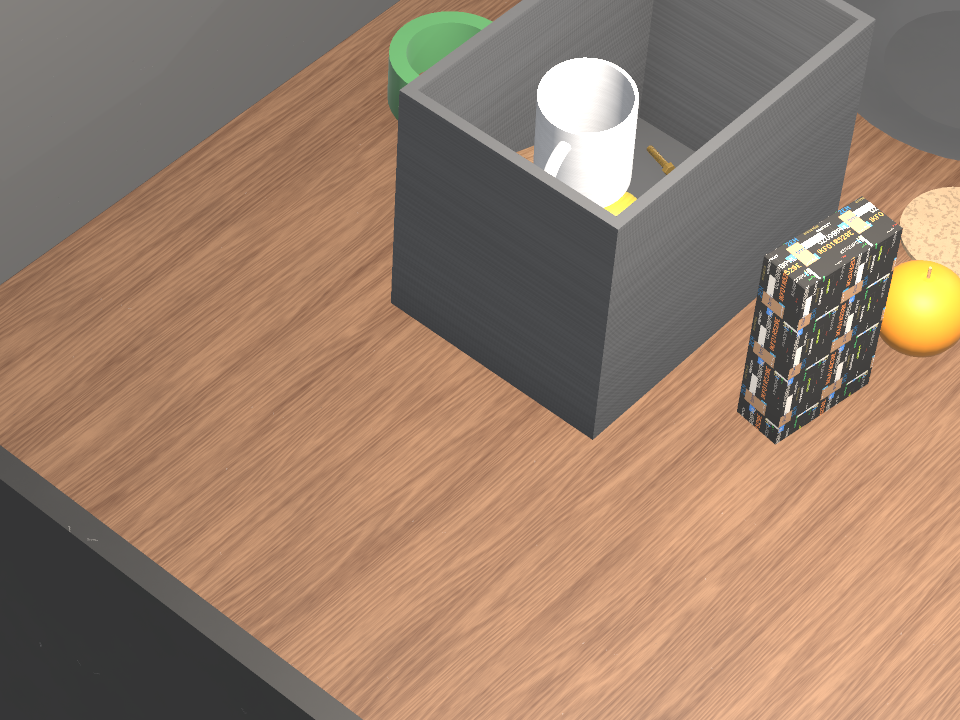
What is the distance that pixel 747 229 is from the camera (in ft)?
7.149

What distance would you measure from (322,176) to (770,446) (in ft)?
1.415

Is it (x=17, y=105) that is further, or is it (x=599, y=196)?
(x=17, y=105)

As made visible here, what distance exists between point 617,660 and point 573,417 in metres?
0.214

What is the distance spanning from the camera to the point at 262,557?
2072 mm

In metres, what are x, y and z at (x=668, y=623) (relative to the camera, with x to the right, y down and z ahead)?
(0.131, 0.184, 2.051)

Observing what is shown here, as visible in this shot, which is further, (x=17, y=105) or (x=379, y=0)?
(x=379, y=0)

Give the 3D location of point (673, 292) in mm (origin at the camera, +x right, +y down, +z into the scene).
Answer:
(140, -49, 2132)

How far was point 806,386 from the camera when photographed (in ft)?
7.023

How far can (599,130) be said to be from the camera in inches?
86.19

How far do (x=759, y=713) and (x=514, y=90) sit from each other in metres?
0.510

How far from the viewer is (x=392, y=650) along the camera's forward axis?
6.640 ft

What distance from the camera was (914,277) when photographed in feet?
7.201

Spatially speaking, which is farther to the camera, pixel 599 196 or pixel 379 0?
pixel 379 0

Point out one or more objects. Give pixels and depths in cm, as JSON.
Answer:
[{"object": "mug", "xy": [587, 110], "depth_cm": 217.4}]

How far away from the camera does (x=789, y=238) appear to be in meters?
2.255

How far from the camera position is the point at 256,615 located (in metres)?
2.038

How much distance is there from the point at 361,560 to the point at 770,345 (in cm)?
33.1
